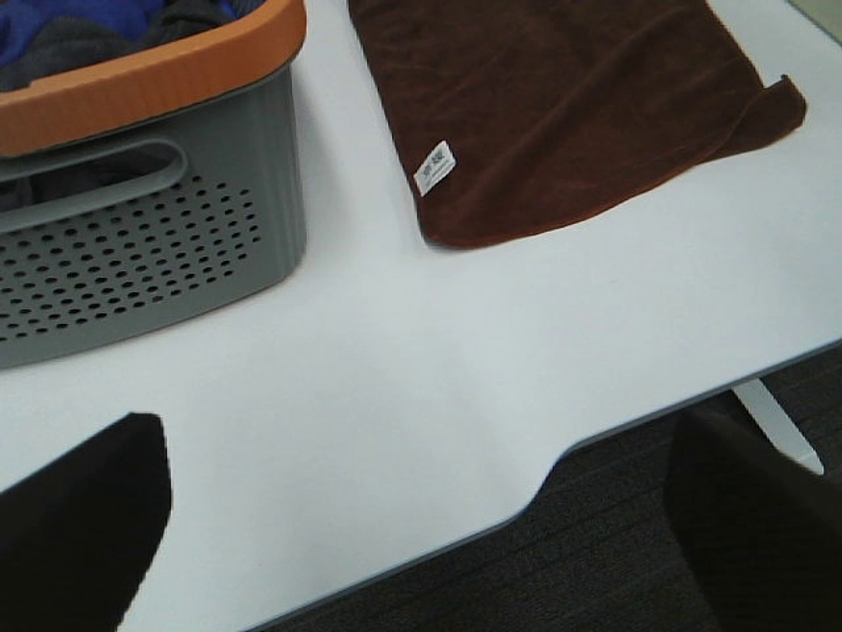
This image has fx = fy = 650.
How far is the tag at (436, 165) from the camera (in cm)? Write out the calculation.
Physical size: about 3.6 cm
Edge pixels: (416, 186), (450, 151)
Size in pixels = sqrt((450 - 416)^2 + (186 - 151)^2) = 49 px
Distance = focal length * physical size / size in pixels = 650 * 3.6 / 49 = 47.8 cm
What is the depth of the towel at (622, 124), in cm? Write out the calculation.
Physical size: about 32.8 cm
Edge pixels: (390, 124), (800, 124)
Size in pixels = 800 - 390 = 410 px
Distance = focal length * physical size / size in pixels = 650 * 32.8 / 410 = 52.0 cm
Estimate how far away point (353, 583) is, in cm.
32.8
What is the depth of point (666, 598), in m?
1.025
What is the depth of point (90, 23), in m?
0.423
